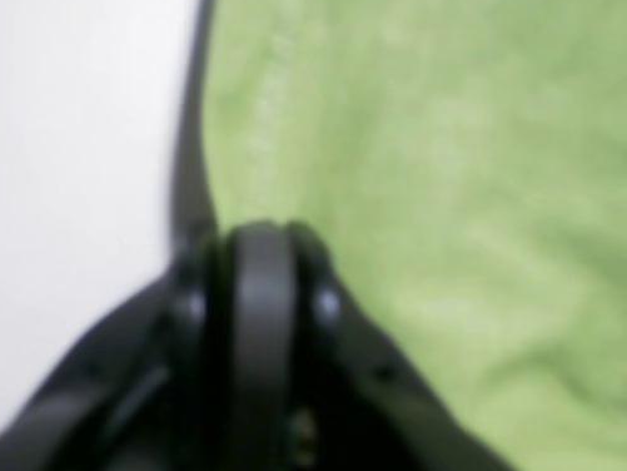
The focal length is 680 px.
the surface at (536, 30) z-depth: 13 centimetres
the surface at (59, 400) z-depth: 7 centimetres
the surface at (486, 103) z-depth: 13 centimetres
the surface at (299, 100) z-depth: 12 centimetres
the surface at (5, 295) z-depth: 11 centimetres
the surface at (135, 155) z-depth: 11 centimetres
